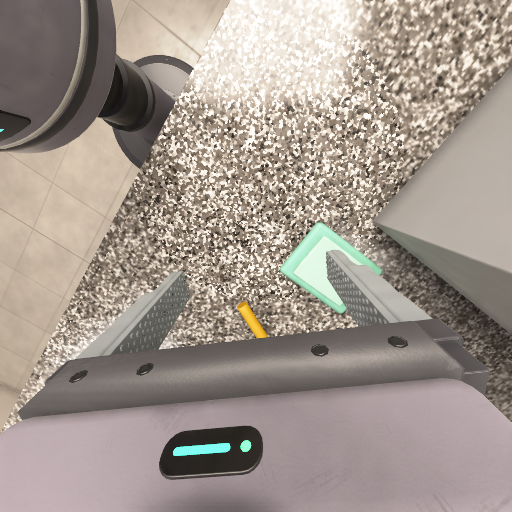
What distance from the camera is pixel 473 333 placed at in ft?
1.405

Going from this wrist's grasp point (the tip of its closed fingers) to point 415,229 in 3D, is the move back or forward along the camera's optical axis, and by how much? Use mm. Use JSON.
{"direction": "forward", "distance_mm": 88}

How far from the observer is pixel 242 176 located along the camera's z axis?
0.360 m

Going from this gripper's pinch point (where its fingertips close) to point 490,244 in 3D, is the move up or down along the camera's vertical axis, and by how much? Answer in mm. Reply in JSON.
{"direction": "up", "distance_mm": 24}

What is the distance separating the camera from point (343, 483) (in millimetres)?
36

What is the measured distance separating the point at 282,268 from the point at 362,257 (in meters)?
0.129

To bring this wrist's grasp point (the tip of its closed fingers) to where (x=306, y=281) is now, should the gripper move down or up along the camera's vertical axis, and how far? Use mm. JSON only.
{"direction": "down", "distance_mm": 27}

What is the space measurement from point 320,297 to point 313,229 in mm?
118

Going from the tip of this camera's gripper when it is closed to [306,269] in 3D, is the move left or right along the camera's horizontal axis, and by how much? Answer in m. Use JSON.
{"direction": "right", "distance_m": 0.082}

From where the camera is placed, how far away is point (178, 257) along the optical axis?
15.88 inches

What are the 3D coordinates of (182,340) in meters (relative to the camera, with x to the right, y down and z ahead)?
(-0.143, 0.164, 0.455)

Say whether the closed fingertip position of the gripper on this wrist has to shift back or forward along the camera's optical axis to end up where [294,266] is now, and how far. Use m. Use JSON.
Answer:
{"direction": "forward", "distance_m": 0.199}

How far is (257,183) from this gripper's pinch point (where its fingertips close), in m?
0.218

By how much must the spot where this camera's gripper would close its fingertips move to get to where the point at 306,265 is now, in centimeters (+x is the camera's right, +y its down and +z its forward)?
(8.1, 0.0, 19.1)

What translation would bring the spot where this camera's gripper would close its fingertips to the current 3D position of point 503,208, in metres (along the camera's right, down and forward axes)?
(0.207, -0.055, 0.011)

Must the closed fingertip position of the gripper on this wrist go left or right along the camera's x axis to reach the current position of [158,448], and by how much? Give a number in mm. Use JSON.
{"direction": "left", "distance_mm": 18}

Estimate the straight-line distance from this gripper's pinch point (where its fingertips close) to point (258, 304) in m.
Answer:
0.251

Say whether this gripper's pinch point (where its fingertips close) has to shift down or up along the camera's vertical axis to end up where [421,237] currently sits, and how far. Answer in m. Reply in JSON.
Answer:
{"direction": "up", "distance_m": 0.035}

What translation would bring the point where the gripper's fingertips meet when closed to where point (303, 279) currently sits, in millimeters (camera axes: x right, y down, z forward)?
(78, 23, 199)

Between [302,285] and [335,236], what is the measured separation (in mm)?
96
